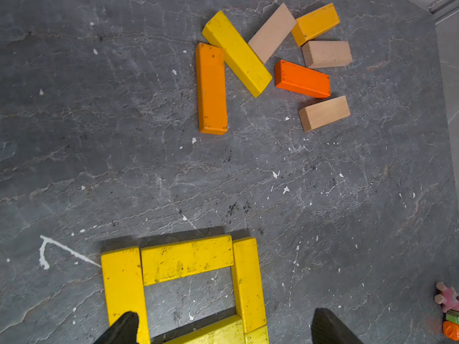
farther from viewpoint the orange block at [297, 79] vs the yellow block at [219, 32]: the orange block
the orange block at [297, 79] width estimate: 3.5 centimetres
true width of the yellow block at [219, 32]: 3.3 centimetres
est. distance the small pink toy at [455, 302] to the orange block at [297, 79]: 48.8 centimetres
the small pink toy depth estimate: 43.0 centimetres
